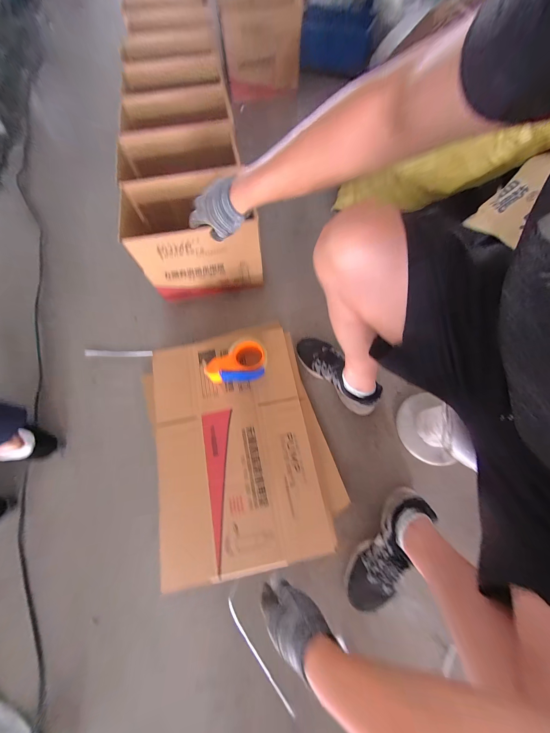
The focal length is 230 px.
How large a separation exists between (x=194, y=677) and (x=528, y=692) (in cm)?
70.4

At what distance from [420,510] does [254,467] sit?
0.393 m

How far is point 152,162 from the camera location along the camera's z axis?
0.774 meters

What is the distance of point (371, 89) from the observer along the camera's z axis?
0.913 ft

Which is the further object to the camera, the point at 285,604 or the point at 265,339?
the point at 265,339

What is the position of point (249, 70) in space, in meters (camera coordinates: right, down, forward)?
(-0.128, -1.514, 1.191)

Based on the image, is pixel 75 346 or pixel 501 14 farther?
pixel 75 346

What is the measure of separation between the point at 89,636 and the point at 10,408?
1.843 feet

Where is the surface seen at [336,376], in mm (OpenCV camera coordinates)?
(170, 29, 646)

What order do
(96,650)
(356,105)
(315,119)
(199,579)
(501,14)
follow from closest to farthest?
(501,14), (356,105), (315,119), (199,579), (96,650)

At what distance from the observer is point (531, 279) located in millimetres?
214

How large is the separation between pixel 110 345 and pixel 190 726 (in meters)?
0.970

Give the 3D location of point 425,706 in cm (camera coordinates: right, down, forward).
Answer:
(13.5, 30.5, 20.9)

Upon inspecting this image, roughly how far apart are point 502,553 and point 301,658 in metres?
0.285

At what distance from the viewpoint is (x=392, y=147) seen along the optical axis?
0.281 meters

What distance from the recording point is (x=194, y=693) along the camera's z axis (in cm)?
53.1

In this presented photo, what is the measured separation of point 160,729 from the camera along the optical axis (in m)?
0.512

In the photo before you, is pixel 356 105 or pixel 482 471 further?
pixel 482 471

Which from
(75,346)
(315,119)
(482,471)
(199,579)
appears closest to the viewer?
(315,119)

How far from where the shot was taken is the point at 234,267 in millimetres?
742

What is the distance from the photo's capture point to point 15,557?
596mm

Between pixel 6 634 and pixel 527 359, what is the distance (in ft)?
3.810

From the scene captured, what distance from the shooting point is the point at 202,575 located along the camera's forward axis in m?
0.484
